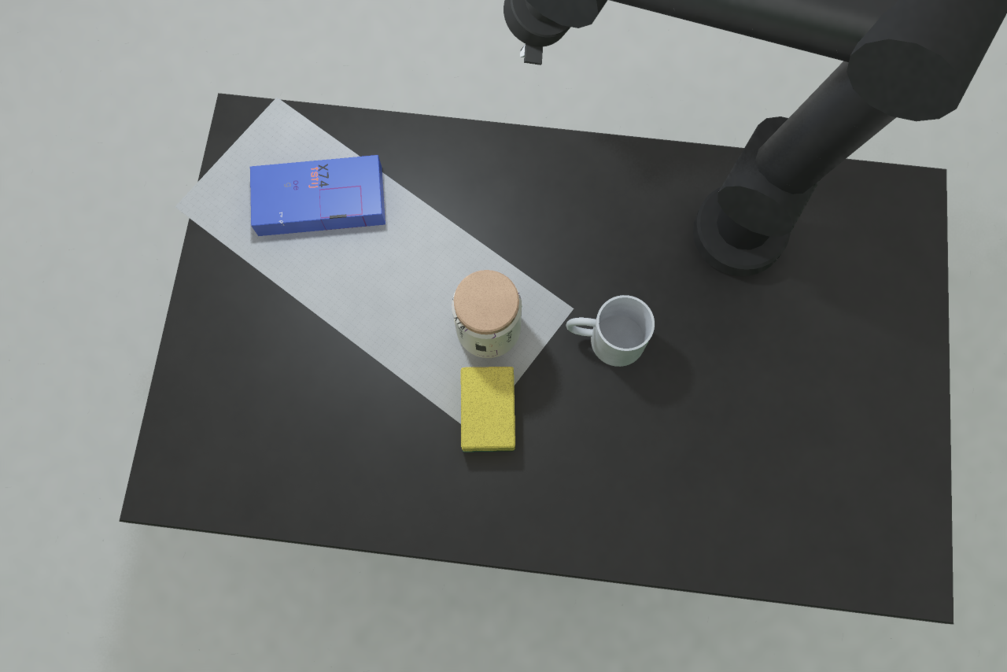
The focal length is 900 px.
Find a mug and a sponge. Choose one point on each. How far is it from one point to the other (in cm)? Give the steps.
Mug: pixel (618, 329), depth ≈ 122.7 cm
Sponge: pixel (488, 409), depth ≈ 116.8 cm
Offset in the image plane ≈ 20.5 cm
Depth offset = 122.7 − 116.8 = 5.9 cm
Total distance = √(offset in the image plane² + depth offset²) = √(20.5² + 5.9²) = 21.3 cm
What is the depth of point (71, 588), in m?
1.750
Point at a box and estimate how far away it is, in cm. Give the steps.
Location: (317, 195)
Edges: (251, 201), (383, 189)
Apparent size = √((383 − 251)² + (201 − 189)²) = 133 px
Real size ≈ 18.2 cm
Depth = focal length × real size ÷ apparent size = 900 × 18.2 ÷ 133 = 123.2 cm
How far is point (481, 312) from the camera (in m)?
1.112
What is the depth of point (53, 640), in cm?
172.4
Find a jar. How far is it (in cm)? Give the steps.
Location: (487, 313)
Edges: (452, 313), (521, 313)
Apparent size = 521 − 452 = 69 px
Real size ≈ 8.4 cm
Depth = focal length × real size ÷ apparent size = 900 × 8.4 ÷ 69 = 109.6 cm
